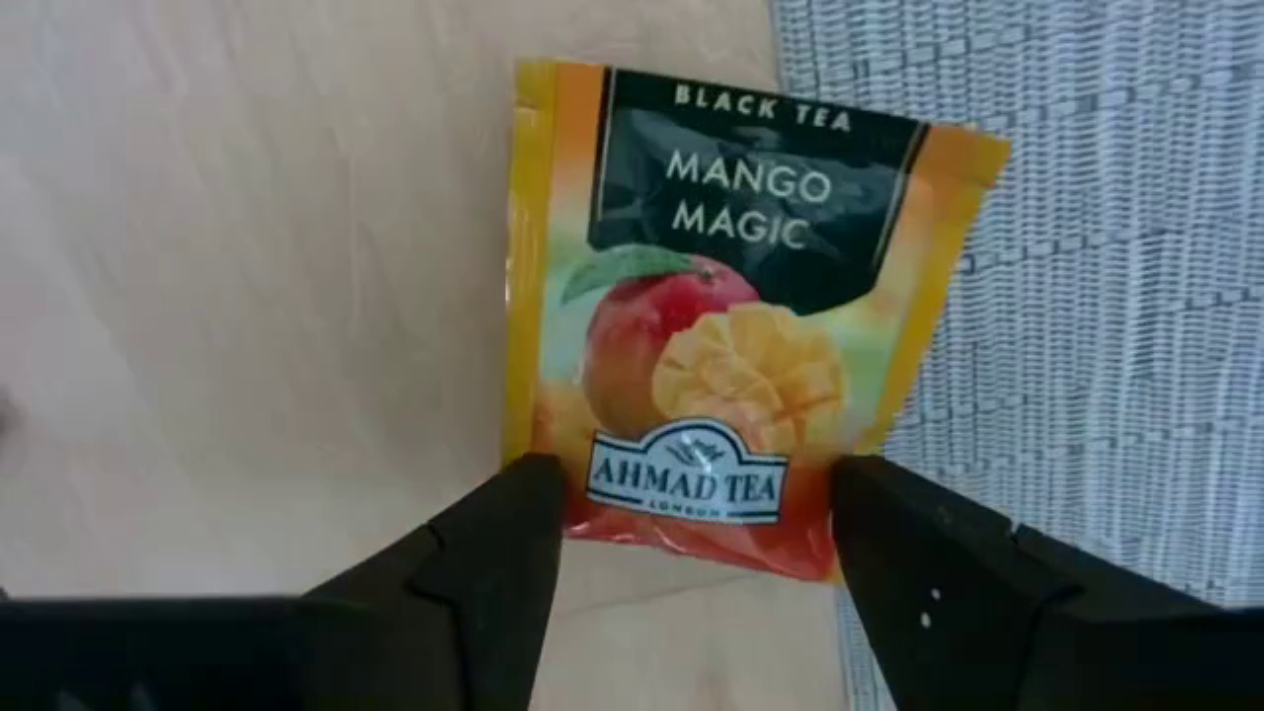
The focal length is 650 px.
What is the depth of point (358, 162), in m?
0.103
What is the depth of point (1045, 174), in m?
0.101
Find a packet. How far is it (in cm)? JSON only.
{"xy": [739, 220], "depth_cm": 8.8}
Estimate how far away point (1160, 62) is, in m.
0.096
